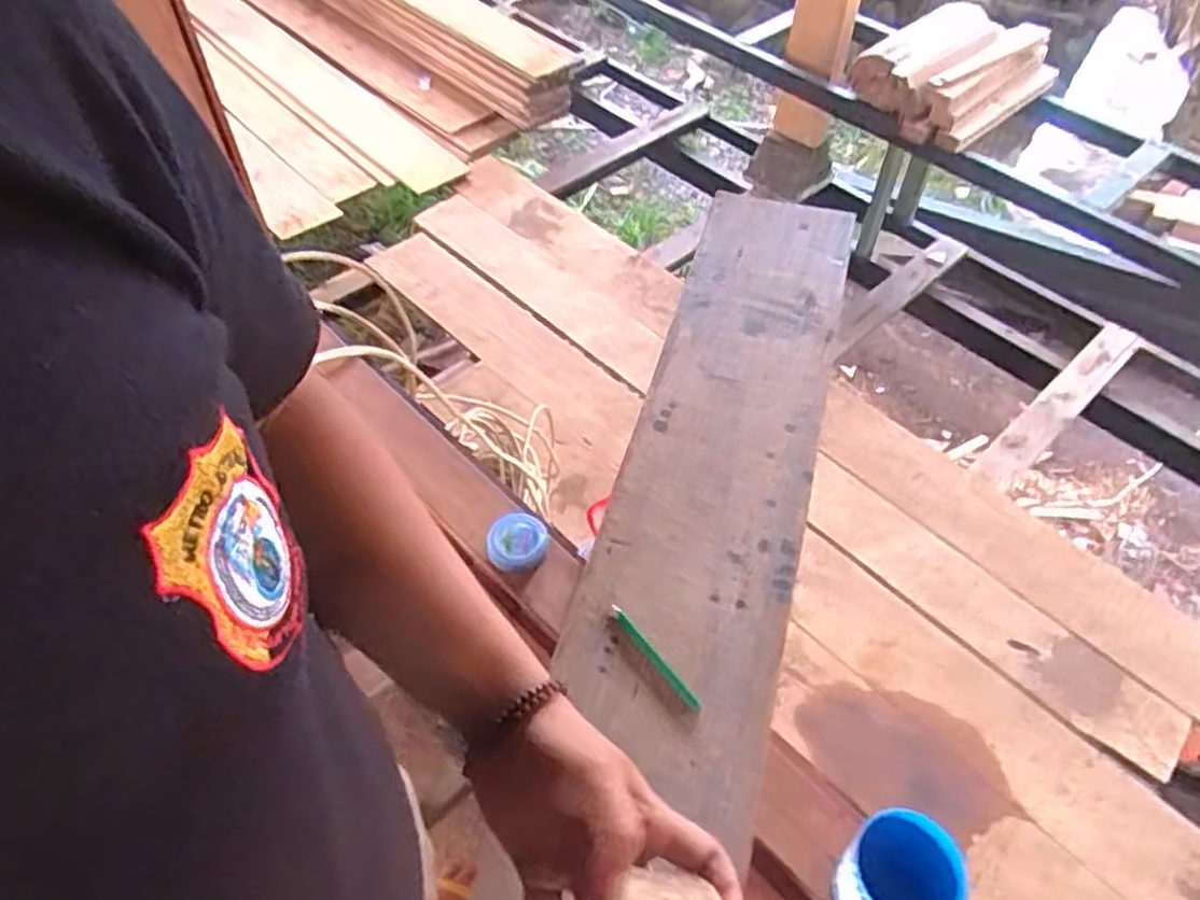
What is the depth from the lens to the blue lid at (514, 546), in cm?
76.9
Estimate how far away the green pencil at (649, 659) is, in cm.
68.1
